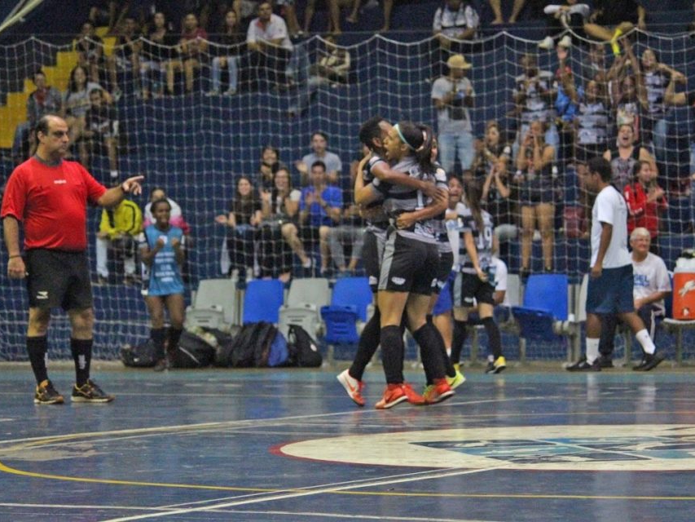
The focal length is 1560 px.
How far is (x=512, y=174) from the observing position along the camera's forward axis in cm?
1894

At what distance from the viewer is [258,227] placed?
19.6 metres

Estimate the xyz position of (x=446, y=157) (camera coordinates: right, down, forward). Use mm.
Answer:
(1244, -1290, 19556)

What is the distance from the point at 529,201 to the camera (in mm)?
18594

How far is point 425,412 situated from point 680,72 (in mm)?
10780

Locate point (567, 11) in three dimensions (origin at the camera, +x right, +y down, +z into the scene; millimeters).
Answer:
(2876, -3254, 20443)

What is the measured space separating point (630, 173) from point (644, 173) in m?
0.33

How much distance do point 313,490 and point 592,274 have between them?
9.98 metres

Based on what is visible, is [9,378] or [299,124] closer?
[9,378]

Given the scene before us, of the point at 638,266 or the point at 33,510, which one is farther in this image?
the point at 638,266

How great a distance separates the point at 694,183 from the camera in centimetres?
1792

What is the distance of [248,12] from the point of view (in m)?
23.1

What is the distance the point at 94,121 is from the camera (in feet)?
73.3

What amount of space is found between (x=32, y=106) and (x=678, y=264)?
34.5 ft

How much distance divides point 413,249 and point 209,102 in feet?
44.1

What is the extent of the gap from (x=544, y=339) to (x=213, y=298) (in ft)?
13.9

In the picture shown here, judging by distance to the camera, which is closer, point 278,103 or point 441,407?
point 441,407

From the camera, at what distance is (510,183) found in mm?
18796

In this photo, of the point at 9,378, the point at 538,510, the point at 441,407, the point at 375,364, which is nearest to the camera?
the point at 538,510

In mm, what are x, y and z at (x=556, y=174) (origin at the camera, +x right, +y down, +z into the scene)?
(2520, -1034, 18815)

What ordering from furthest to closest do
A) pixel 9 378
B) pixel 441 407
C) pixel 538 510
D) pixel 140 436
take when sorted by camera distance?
pixel 9 378 → pixel 441 407 → pixel 140 436 → pixel 538 510

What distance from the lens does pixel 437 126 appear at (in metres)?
20.3

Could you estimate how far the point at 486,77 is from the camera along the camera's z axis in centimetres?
2098
